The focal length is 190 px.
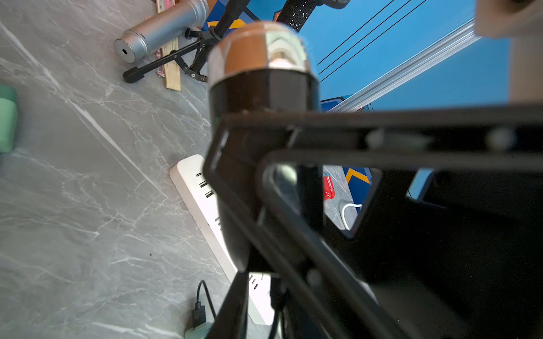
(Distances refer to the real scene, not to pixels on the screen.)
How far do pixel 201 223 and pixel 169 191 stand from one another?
54 millimetres

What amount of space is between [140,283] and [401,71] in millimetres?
855

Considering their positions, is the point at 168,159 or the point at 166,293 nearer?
the point at 166,293

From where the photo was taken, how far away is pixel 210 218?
0.759 ft

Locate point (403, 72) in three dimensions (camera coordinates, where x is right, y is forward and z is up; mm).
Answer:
(472, 646, 301)

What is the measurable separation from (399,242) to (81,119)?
286 mm

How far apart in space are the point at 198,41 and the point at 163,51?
0.255 feet

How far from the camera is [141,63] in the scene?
0.883 feet

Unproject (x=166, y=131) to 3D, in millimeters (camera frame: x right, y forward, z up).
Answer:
(-134, 259, 45)

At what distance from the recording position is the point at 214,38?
0.26 m

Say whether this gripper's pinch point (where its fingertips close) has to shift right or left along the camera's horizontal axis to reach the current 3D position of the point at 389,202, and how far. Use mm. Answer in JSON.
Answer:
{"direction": "right", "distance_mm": 60}

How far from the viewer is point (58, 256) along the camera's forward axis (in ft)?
0.51

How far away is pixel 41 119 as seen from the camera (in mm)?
176

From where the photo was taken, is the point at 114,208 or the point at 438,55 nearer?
the point at 114,208

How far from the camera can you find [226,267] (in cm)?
23.9

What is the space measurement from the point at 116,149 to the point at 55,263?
0.352 feet

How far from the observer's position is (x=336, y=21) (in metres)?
0.48

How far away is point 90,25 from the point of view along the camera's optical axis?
0.24m

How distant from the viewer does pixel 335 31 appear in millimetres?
501

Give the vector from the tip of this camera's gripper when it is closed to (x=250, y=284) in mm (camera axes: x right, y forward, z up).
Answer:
(-18, 143, -88)

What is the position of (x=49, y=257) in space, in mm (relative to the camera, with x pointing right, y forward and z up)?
(-172, 151, -68)

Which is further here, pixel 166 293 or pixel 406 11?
pixel 406 11

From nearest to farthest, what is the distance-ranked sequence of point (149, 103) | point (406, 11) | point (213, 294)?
point (213, 294)
point (149, 103)
point (406, 11)

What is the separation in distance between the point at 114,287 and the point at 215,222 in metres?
0.10

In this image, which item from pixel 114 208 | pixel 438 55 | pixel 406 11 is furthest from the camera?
pixel 438 55

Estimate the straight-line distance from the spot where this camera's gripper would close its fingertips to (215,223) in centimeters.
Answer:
15.2

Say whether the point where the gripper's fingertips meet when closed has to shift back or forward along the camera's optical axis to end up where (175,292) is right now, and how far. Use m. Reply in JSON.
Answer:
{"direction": "forward", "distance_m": 0.107}
